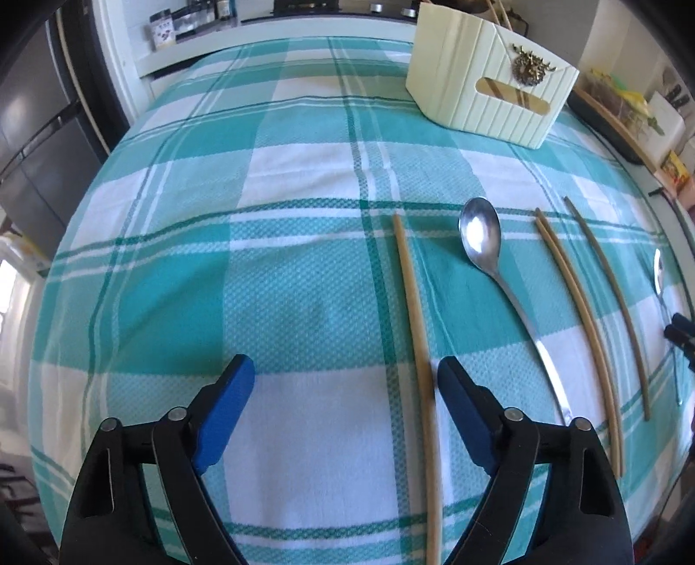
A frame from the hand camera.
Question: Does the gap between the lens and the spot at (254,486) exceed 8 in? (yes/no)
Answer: No.

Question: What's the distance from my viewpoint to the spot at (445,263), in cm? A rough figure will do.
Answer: 14 cm.

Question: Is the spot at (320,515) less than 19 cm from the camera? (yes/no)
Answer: Yes.

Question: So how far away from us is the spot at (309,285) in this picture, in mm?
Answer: 133 mm.

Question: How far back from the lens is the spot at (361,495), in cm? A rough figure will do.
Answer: 9 cm.

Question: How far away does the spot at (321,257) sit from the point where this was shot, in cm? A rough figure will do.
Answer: 14 cm.

